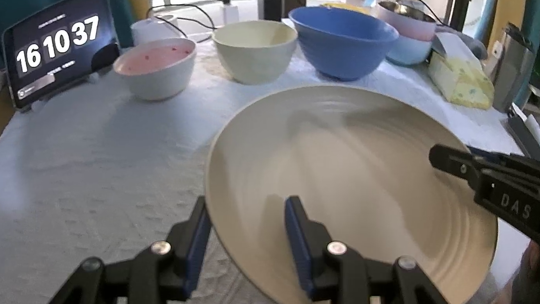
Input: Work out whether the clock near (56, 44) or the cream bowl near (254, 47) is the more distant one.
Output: the clock
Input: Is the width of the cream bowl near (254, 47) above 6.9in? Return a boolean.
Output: false
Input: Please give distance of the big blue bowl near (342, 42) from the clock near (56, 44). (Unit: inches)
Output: 18.9in
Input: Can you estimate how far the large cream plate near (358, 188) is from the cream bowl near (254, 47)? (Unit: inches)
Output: 7.7in
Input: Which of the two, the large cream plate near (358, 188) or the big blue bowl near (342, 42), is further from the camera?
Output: the big blue bowl
